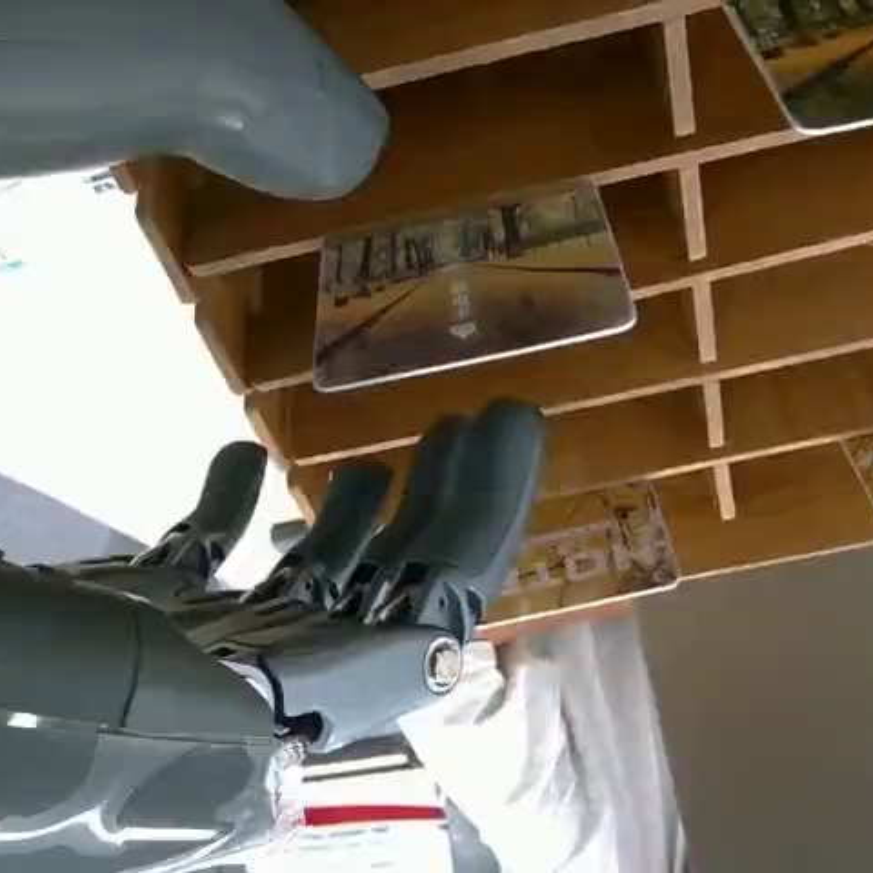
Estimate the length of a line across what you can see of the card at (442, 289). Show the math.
True size ~ 5.3 cm
Edges: (316, 316), (618, 253)
Apparent size = sqrt((618 - 316)**2 + (316 - 253)**2) = 309 px
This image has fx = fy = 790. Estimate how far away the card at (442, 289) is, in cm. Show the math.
Depth = focal length * true size / apparent size = 790 * 5.3 / 309 = 13.6 cm
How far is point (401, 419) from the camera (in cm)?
18.7
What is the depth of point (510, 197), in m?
0.147
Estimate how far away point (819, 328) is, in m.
0.165
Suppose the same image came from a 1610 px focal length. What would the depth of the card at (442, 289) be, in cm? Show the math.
Depth = focal length * true size / apparent size = 1610 * 5.3 / 309 = 27.6 cm
